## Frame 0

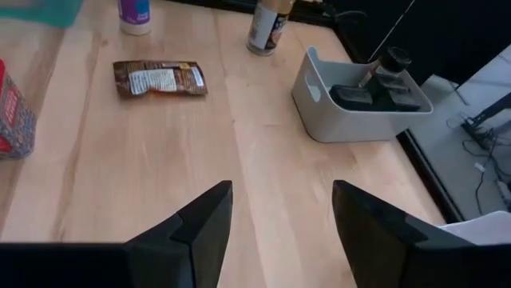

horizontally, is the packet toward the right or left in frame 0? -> left
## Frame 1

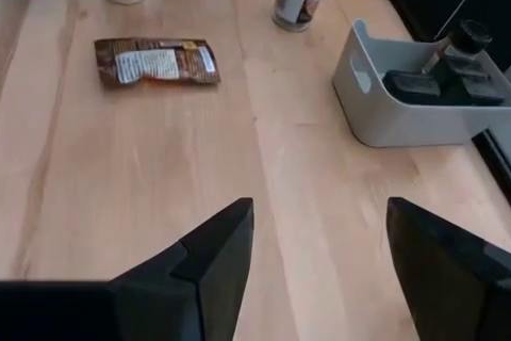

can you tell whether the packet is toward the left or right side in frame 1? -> left
